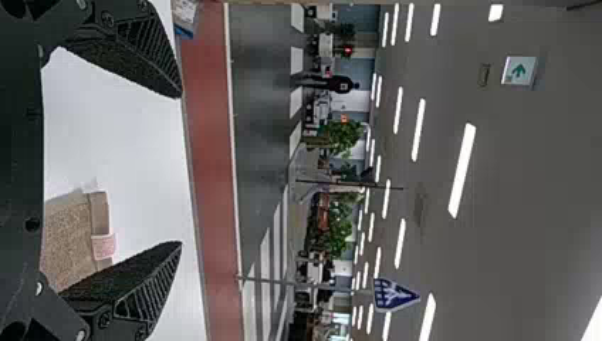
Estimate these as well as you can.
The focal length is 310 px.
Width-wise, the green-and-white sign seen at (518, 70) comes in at 24 centimeters.
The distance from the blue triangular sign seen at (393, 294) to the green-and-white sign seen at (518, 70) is 240 centimeters.
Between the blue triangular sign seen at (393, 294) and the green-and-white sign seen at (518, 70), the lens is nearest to the green-and-white sign.
